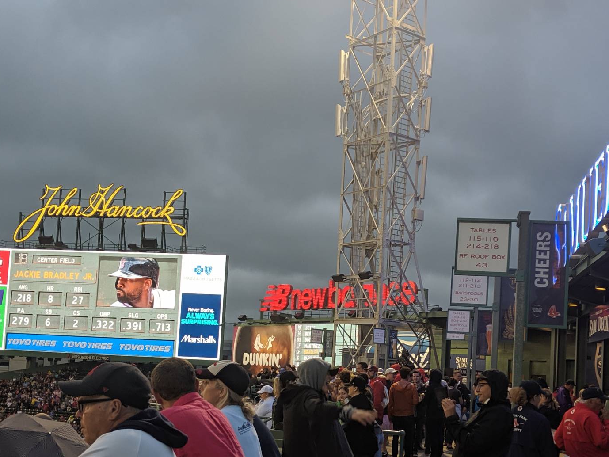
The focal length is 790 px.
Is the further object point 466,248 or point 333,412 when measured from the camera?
point 466,248

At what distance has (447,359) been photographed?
1417 inches

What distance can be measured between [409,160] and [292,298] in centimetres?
2472

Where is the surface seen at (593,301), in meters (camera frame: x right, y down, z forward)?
(9.48, 2.37, 25.11)

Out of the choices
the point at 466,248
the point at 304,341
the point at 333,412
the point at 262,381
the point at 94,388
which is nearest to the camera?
the point at 94,388

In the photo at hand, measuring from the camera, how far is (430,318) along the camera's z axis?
4515cm

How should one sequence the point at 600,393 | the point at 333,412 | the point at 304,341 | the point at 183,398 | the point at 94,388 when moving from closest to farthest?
the point at 94,388 → the point at 183,398 → the point at 333,412 → the point at 600,393 → the point at 304,341

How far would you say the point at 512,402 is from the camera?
28.2ft

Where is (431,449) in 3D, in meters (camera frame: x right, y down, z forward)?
(2.69, 4.69, 16.24)

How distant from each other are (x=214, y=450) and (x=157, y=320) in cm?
2987

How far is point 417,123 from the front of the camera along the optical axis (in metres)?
40.3

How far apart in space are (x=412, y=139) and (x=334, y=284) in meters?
15.2

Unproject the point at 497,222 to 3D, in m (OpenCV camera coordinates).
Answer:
(2.75, -0.08, 11.09)

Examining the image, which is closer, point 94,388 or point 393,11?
point 94,388

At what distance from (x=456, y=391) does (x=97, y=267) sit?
782 inches

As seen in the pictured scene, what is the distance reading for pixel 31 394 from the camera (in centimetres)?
4503

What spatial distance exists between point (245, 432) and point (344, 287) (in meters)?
43.9

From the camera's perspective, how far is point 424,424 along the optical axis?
16644mm

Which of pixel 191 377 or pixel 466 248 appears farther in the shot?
pixel 466 248

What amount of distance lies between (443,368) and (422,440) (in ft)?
57.6

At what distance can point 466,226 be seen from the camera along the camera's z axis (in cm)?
1117

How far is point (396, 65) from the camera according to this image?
3997 centimetres

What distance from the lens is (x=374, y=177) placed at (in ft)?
135
